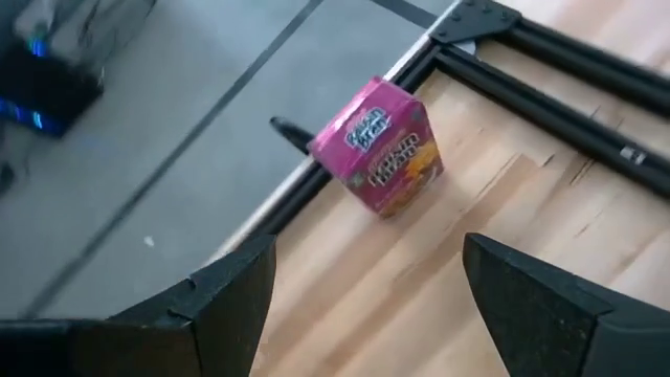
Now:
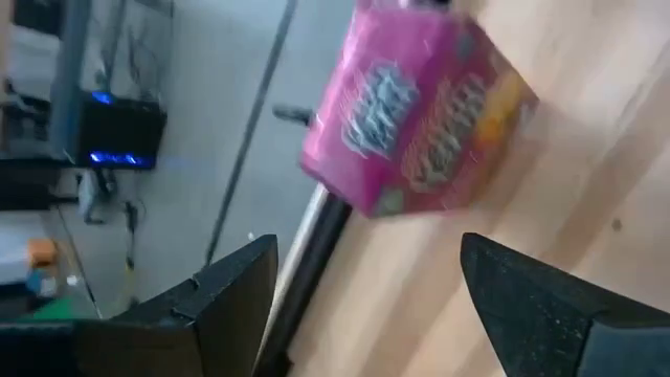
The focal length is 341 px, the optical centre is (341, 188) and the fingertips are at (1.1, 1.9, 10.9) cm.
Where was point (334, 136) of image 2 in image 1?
[340, 136]
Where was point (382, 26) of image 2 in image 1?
[383, 91]
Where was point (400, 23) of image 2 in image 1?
[393, 93]
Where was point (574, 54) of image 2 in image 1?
[467, 150]
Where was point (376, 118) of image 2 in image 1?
[367, 134]
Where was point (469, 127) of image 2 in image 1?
[405, 162]
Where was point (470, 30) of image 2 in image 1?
[421, 110]
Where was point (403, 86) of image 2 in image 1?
[385, 123]
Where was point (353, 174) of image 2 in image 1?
[343, 156]
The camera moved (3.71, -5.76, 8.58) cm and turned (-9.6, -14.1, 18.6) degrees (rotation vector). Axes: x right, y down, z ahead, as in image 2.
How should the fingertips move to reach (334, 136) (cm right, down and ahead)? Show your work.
Same point in image 1: (340, 136)
Lens distortion: small
With the camera's turn undone = (340, 136) rotated by (9.6, 14.1, -18.6) degrees = (398, 63)
Shift in y = 63 - 136 = -73 px
Pixels from centre = 63 - 188 = -125 px
Depth = (focal length · move down - pixels from centre · move ahead) / shift = (341 · (-5.76) - (-125) · 8.58) / (-73) = (-1964.16 - (-1072.5)) / (-73) = -891.66 / (-73) = 12.2 cm
Right of the camera = (x - centre x) · depth / focal length = (334 - 341) · 12.2 / 341 = -0.3 cm
Down from the camera = (y - centre y) · depth / focal length = (136 - 188) · 12.2 / 341 = -1.9 cm
From the fingertips = (right, down, depth) - fingertips = (-0.3, -1.9, 12.2) - (1.1, 1.9, 10.9) = (-1.4, -3.8, 1.3) cm
Would closing now pinch that exact spot? no
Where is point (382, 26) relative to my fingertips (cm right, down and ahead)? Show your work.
Same point in image 1: (383, 91)
Lens distortion: small
With the camera's turn undone = (383, 91) rotated by (9.6, 14.1, -18.6) degrees = (429, -5)
Shift in x = 429 - 382 = 47 px
Pixels from centre = 429 - 341 = 88 px
Depth = (focal length · move right - pixels from centre · move ahead) / shift = (341 · 3.71 - 88 · 8.58) / 47 = (1265.11 - 755.04) / 47 = 510.07 / 47 = 10.9 cm
Right of the camera = (x - centre x) · depth / focal length = (382 - 341) · 10.9 / 341 = 1.3 cm
Down from the camera = (y - centre y) · depth / focal length = (26 - 188) · 10.9 / 341 = -5.2 cm
From the fingertips = (right, down, depth) - fingertips = (1.3, -5.2, 10.9) - (1.1, 1.9, 10.9) = (0.2, -7.1, 0.0) cm
Would closing now pinch that exact spot? no
